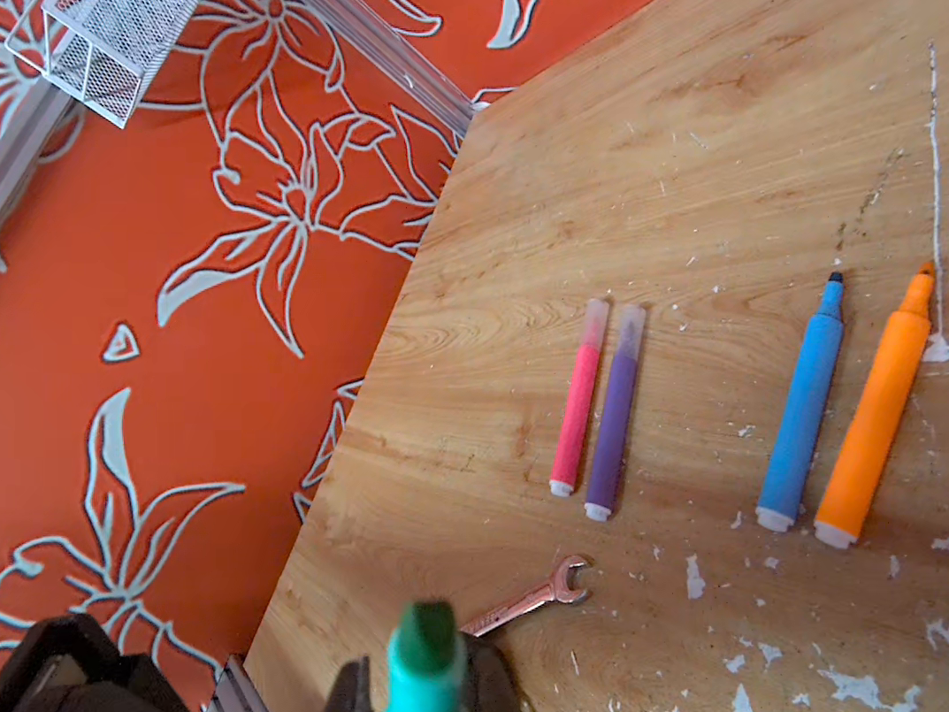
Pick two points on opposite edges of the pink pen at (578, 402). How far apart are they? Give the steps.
True size ≈ 13.7 cm
Edge pixels: (560, 496), (600, 298)
Apparent size = √((600 − 560)² + (496 − 298)²) = 202 px
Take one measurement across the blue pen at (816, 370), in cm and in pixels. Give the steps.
True size ≈ 12.1 cm
Edge pixels: (772, 529), (842, 278)
Apparent size = √((842 − 772)² + (529 − 278)²) = 261 px
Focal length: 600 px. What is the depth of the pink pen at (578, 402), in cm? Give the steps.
Distance from the camera = focal length × true size ÷ apparent size = 600 × 13.7 ÷ 202 = 40.7 cm
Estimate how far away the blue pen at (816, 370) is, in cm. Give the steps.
Distance from the camera = focal length × true size ÷ apparent size = 600 × 12.1 ÷ 261 = 27.8 cm
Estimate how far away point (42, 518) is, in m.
0.600
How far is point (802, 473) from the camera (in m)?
0.267
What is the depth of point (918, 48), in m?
0.321
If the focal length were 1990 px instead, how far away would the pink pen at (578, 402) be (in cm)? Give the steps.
Distance from the camera = focal length × true size ÷ apparent size = 1990 × 13.7 ÷ 202 = 135.0 cm
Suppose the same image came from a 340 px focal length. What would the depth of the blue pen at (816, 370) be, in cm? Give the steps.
Distance from the camera = focal length × true size ÷ apparent size = 340 × 12.1 ÷ 261 = 15.8 cm
